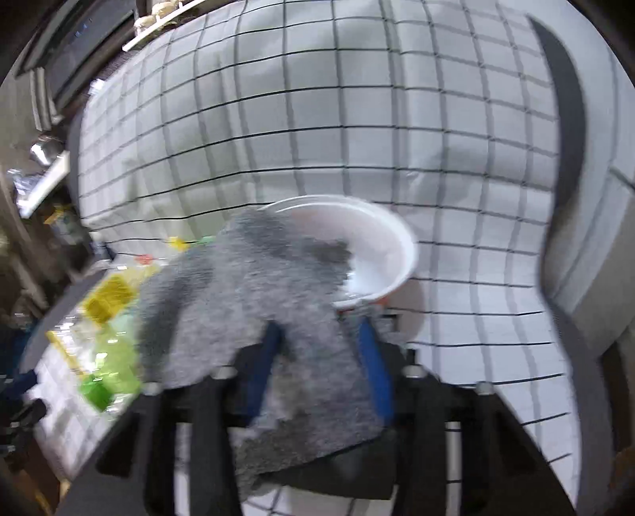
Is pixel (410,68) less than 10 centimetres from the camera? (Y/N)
N
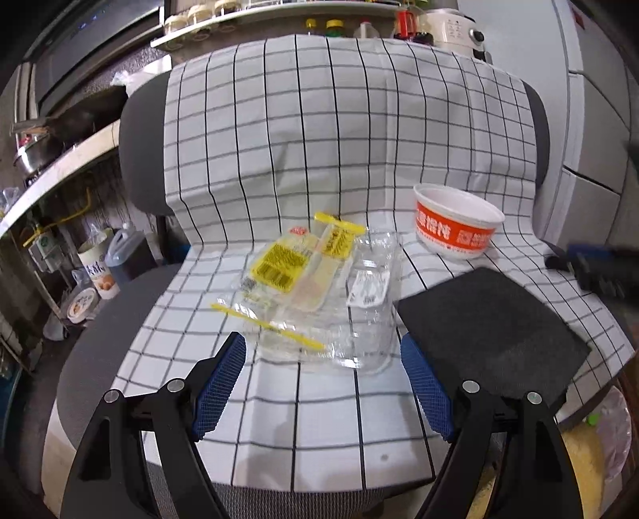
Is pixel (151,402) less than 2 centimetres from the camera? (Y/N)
N
